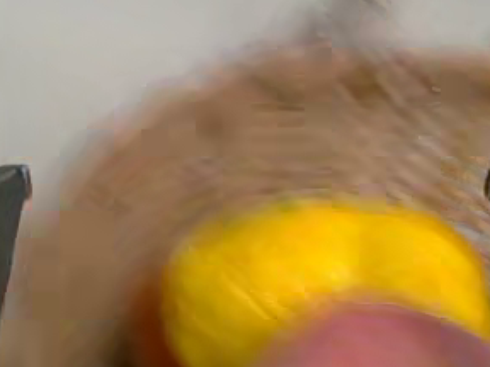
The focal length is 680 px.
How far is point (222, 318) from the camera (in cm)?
15.1
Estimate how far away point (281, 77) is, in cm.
19.1
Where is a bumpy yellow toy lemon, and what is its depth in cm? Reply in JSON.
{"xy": [250, 274], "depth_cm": 15.8}
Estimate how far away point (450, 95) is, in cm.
21.0
